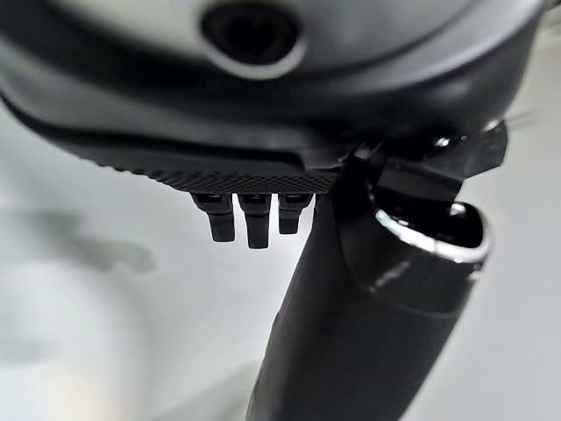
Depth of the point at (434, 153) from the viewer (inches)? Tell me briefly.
Seen from the camera, the point at (434, 153) lies at a depth of 2.5 inches.

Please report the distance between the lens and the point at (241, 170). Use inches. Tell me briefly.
The camera is separated from the point at (241, 170) by 2.8 inches.

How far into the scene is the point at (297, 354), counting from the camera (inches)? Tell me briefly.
In camera coordinates, the point at (297, 354) has a depth of 3.3 inches.

